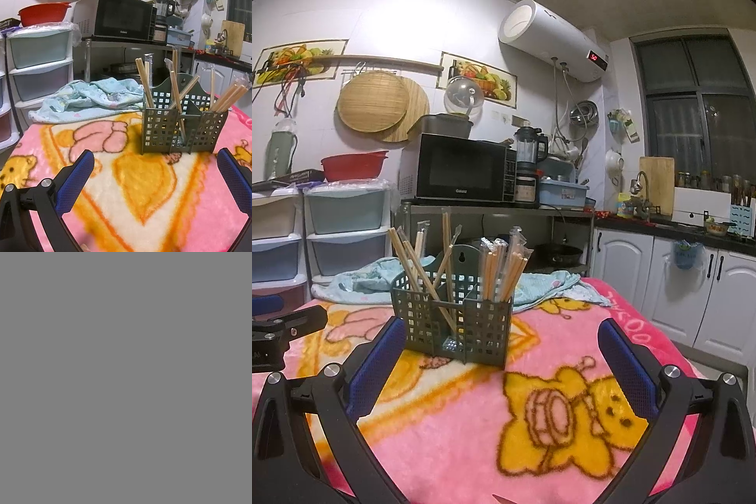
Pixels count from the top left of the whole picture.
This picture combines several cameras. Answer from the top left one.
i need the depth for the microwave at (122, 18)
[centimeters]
68.0

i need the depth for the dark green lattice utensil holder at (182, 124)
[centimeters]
28.6

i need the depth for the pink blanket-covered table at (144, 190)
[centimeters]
23.8

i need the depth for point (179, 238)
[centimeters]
15.8

